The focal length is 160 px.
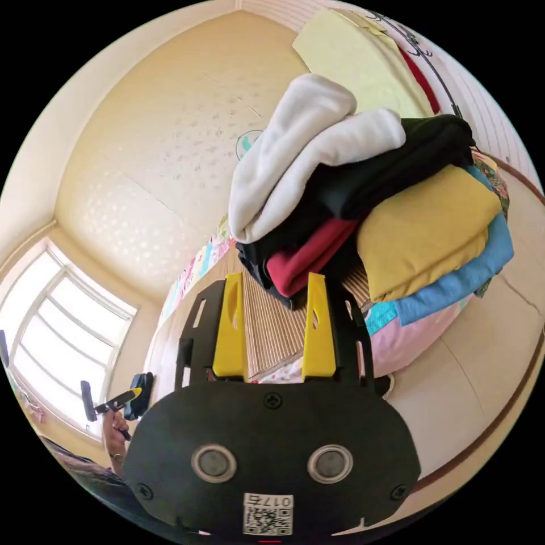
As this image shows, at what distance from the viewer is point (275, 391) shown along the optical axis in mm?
47

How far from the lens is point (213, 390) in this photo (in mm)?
46

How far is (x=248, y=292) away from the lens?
0.616 metres

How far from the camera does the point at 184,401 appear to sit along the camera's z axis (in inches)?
1.62

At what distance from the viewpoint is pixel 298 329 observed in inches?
14.75

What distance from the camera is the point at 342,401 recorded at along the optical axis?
0.043 meters

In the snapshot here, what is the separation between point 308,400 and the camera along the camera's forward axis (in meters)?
0.044

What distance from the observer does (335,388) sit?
0.155 ft

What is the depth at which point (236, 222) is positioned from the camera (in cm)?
18.6

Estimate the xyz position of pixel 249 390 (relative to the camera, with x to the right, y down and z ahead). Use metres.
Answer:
(-0.008, 0.039, 0.047)
